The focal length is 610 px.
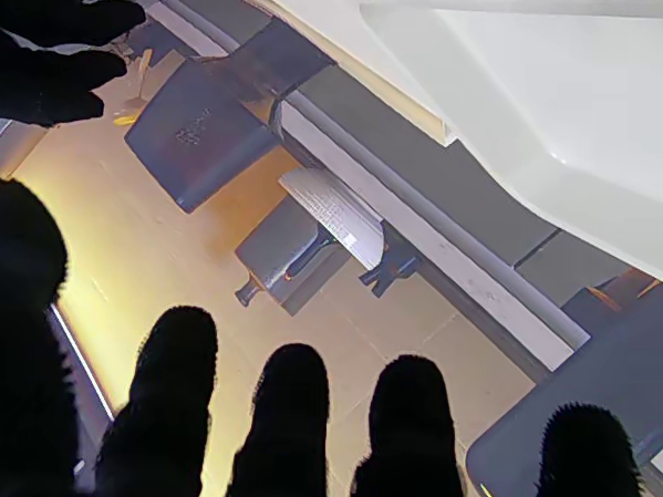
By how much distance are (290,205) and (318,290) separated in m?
0.101

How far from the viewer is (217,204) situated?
676 millimetres

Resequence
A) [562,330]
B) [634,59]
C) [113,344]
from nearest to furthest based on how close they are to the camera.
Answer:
[634,59] → [562,330] → [113,344]

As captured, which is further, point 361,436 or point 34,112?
point 361,436

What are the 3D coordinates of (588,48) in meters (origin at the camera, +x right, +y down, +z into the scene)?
(0.121, -0.096, 0.303)

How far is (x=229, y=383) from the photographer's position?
23.70 inches

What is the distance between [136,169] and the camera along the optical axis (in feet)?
2.404

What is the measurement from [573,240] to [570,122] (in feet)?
0.638

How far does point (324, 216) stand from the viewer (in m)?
0.627

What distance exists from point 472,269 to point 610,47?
0.986ft

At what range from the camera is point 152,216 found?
2.304 feet

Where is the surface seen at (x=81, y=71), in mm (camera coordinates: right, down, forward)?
(-137, -97, 312)

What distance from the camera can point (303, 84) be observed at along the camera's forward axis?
0.691 metres

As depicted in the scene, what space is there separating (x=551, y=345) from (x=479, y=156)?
0.579 feet

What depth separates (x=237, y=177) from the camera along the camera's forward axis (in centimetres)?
67.8

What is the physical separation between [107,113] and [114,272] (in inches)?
9.22

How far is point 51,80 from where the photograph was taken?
0.985ft

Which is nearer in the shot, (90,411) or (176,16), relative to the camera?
(90,411)

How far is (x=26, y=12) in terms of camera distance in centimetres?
31.2

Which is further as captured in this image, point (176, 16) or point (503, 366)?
point (176, 16)

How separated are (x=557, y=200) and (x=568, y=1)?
24.8 centimetres

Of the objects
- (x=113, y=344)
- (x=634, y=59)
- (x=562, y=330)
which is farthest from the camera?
(x=113, y=344)

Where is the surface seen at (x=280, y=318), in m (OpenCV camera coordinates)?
(-0.053, 0.069, 0.606)
